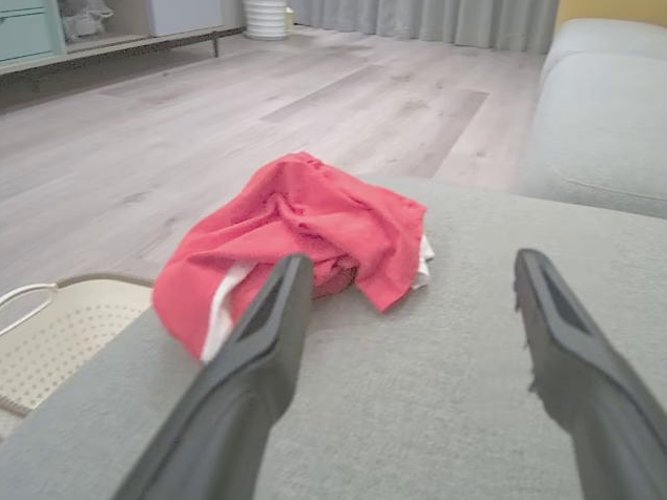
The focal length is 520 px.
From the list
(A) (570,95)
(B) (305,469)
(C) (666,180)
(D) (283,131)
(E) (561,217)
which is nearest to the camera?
(B) (305,469)

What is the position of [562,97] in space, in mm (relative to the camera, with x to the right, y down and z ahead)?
(476, -320, 999)

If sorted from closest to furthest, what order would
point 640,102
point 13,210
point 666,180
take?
point 666,180 → point 640,102 → point 13,210

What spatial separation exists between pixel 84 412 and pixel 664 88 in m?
1.179

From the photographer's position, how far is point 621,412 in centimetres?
6.4

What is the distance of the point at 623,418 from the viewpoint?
63 millimetres

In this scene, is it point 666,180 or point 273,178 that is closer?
point 273,178

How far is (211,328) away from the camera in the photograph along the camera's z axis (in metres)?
0.293

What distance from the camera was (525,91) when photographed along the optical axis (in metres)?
2.464

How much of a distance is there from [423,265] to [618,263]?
0.164 metres

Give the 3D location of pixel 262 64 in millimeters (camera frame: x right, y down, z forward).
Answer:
(-378, -1003, 2796)

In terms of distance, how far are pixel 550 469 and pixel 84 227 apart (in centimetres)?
123.7

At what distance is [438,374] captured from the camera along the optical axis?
29.8 cm

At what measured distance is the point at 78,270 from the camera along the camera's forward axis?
3.673 ft

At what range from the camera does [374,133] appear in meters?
1.823

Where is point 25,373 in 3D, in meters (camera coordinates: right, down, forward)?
(-0.419, 0.169, 0.771)

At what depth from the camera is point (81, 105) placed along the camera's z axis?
205.7 centimetres

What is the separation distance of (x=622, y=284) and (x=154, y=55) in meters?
2.982

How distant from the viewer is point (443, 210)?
485 mm

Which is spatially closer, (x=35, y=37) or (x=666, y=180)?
(x=666, y=180)

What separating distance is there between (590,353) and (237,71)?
8.943ft

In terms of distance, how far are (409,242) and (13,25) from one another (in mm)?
2031

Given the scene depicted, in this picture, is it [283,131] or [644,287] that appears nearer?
[644,287]
